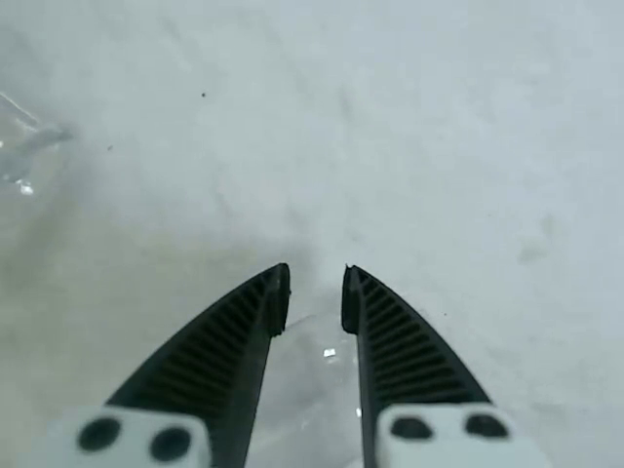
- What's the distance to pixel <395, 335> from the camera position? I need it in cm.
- 10.6 cm from the camera.
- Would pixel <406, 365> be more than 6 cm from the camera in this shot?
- yes
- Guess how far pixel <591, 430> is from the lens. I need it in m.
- I'd say 0.181 m.
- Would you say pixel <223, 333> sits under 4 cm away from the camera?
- no
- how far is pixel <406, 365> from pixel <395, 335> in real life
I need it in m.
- Somewhere around 0.010 m.
